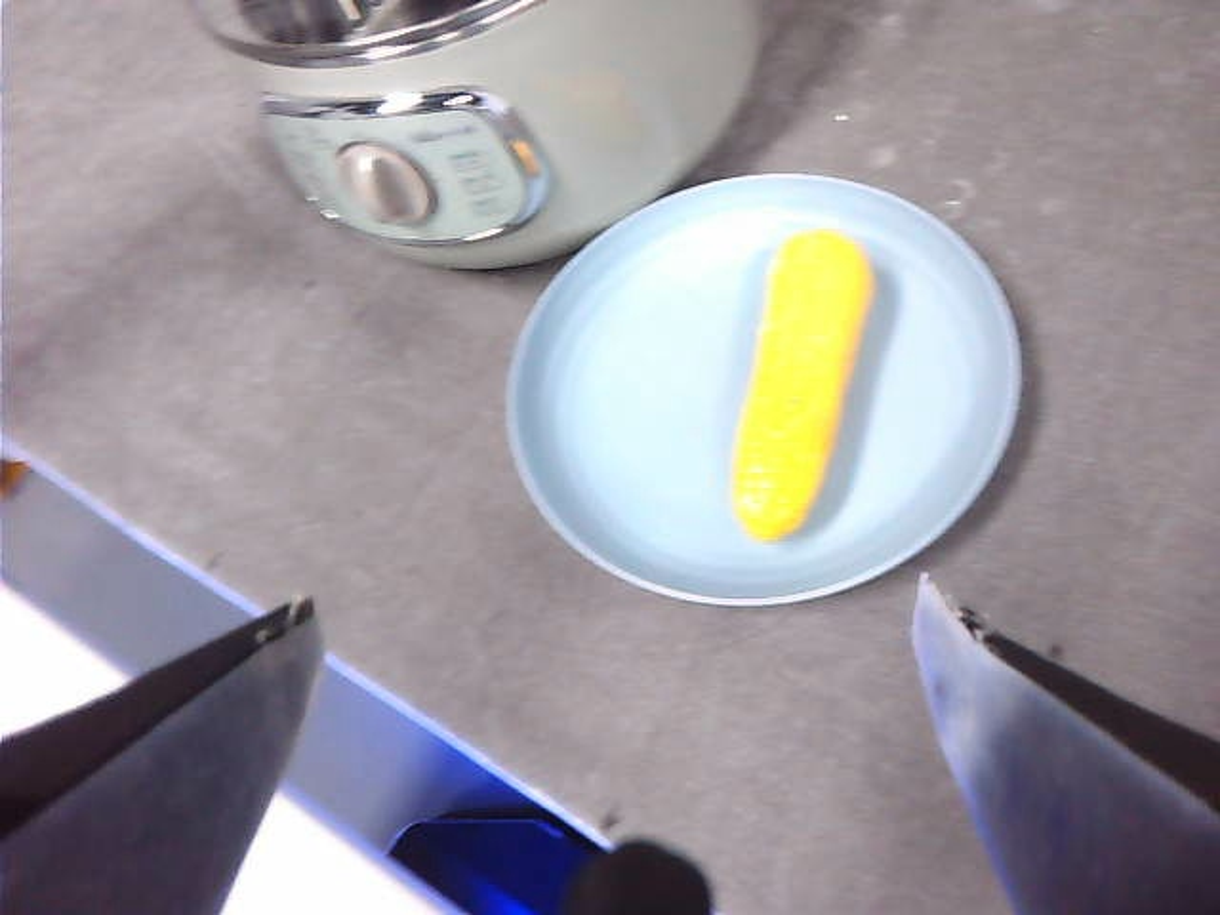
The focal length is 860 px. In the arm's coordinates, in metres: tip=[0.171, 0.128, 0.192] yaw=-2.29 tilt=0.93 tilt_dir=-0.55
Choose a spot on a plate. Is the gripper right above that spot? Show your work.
Plate: pixel (610, 401)
Going straight down, the gripper lands at: (741, 813)
Error right in the image ≈ -0.045 m
Error up in the image ≈ 0.167 m
Image right, in the arm's axes = (cos(yaw), sin(yaw)) = (cos(-2.29), sin(-2.29)) = (-0.659, -0.752)
Image up, in the arm's axes = (-sin(yaw), cos(yaw)) = (0.752, -0.659)
Move = error right · image right + error up · image up = -0.045 · (-0.659, -0.752) + 0.167 · (0.752, -0.659) = (0.155, -0.076) m
Goal = tip + move = (0.171, 0.128) + (0.155, -0.076) = (0.326, 0.052) m
Length of the move = √(0.155² + (-0.076)²) = 0.173 m
Lined up (within 0.02 m)? 0.173 ≥ 0.02, so no
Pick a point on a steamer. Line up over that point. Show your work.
Steamer: pixel (479, 115)
Going straight down, the gripper lands at: (741, 813)
Error right in the image ≈ -0.073 m
Error up in the image ≈ 0.230 m
Image right, in the arm's axes = (cos(yaw), sin(yaw)) = (cos(-2.29), sin(-2.29)) = (-0.659, -0.752)
Image up, in the arm's axes = (-sin(yaw), cos(yaw)) = (0.752, -0.659)
Move = error right · image right + error up · image up = -0.073 · (-0.659, -0.752) + 0.230 · (0.752, -0.659) = (0.221, -0.097) m
Goal = tip + move = (0.171, 0.128) + (0.221, -0.097) = (0.392, 0.031) m
Length of the move = √(0.221² + (-0.097)²) = 0.241 m
Lined up before moving (within 0.02 m)? 0.241 ≥ 0.02, so no
